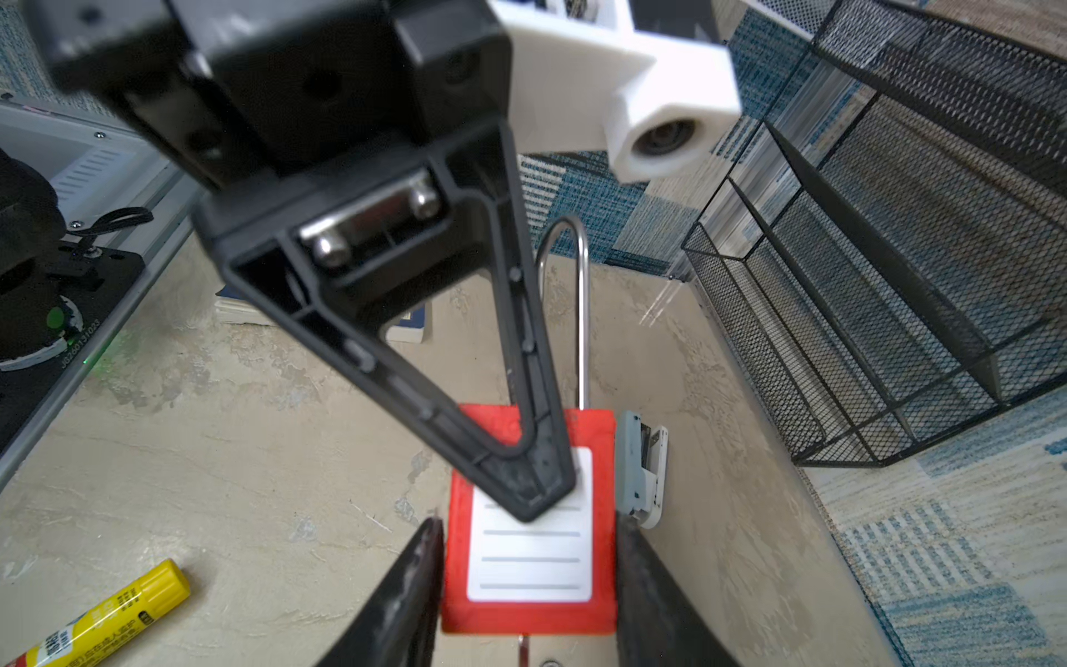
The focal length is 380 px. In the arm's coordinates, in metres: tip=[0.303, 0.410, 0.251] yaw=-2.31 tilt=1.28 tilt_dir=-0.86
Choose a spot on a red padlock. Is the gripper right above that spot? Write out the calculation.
Red padlock: pixel (528, 617)
Where the gripper would land: (523, 543)
Offset right in the picture ≈ -0.003 m
Offset up in the picture ≈ -0.016 m
Picture right, in the arm's axes = (cos(yaw), sin(yaw)) = (cos(-2.31), sin(-2.31)) = (-0.674, -0.739)
Picture up, in the arm's axes = (-sin(yaw), cos(yaw)) = (0.739, -0.674)
Move = offset right × picture right + offset up × picture up = -0.003 × (-0.674, -0.739) + (-0.016) × (0.739, -0.674) = (-0.010, 0.013) m
Target = tip + move = (0.303, 0.410) + (-0.010, 0.013) = (0.293, 0.423) m
Length of the move = √((-0.010)² + 0.013²) = 0.016 m
Lined up (within 0.02 m)? 0.016 < 0.02, so yes
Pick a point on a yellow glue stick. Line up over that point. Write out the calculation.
Yellow glue stick: pixel (104, 617)
Where the gripper would land: (523, 543)
Offset right in the picture ≈ -0.159 m
Offset up in the picture ≈ 0.012 m, ignoring height (the point only appears below the landing spot because of the viewpoint)
Picture right, in the arm's axes = (cos(yaw), sin(yaw)) = (cos(-2.31), sin(-2.31)) = (-0.674, -0.739)
Picture up, in the arm's axes = (-sin(yaw), cos(yaw)) = (0.739, -0.674)
Move = offset right × picture right + offset up × picture up = -0.159 × (-0.674, -0.739) + 0.012 × (0.739, -0.674) = (0.116, 0.109) m
Target = tip + move = (0.303, 0.410) + (0.116, 0.109) = (0.419, 0.519) m
Length of the move = √(0.116² + 0.109²) = 0.159 m
Already lined up (within 0.02 m)? 0.159 ≥ 0.02, so no
